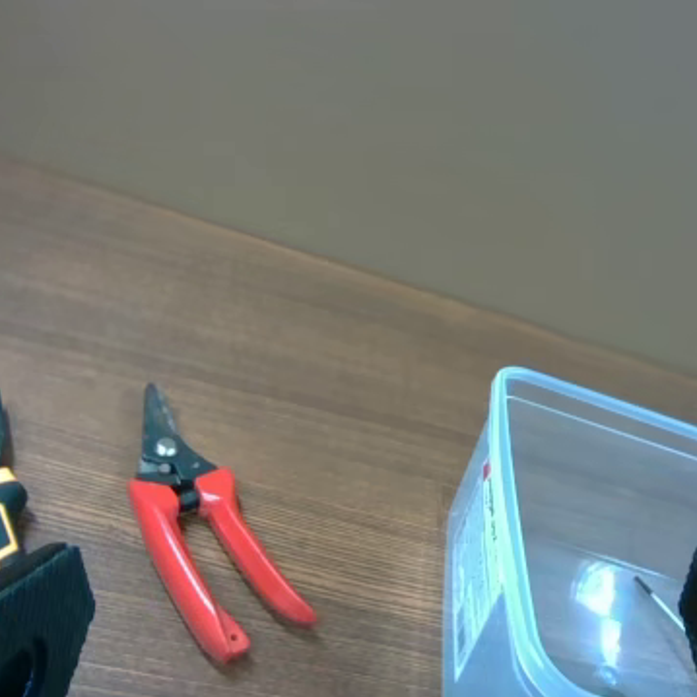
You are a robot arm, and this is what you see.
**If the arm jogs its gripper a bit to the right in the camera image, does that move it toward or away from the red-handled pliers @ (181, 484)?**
Away from

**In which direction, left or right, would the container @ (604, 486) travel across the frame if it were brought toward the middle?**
Left

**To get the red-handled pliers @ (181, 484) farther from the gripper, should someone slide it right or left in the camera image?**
Left

